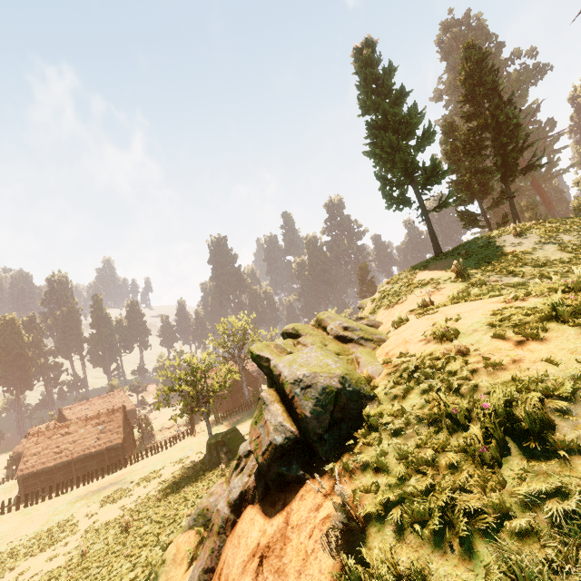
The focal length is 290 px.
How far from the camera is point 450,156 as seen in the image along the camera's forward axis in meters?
32.1

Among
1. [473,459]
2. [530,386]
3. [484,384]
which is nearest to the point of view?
[473,459]

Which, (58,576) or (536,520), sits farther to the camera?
(58,576)

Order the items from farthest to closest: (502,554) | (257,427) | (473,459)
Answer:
1. (257,427)
2. (473,459)
3. (502,554)

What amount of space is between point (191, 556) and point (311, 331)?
7309 millimetres

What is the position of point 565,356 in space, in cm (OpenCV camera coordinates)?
(393, 94, 416)

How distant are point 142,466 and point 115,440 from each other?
11.5 m

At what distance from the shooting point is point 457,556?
290 cm

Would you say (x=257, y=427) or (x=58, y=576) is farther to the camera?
(x=58, y=576)

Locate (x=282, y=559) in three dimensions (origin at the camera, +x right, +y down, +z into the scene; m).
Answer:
(-0.11, 3.90, 4.21)

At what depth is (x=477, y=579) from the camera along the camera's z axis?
2.69 metres

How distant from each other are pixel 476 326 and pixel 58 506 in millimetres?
40835

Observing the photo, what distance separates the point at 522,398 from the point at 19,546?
37772 millimetres

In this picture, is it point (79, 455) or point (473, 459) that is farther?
point (79, 455)

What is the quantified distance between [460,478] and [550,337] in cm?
291

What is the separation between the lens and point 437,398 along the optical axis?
14.5 ft

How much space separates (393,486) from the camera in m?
3.86

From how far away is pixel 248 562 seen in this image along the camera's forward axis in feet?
15.6

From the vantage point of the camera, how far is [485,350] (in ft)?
16.6

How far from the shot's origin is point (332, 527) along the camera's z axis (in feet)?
12.0

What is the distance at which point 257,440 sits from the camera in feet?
18.7

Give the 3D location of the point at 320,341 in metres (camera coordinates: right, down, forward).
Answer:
(0.90, 1.52, 8.61)

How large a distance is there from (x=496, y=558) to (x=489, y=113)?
28.5 meters
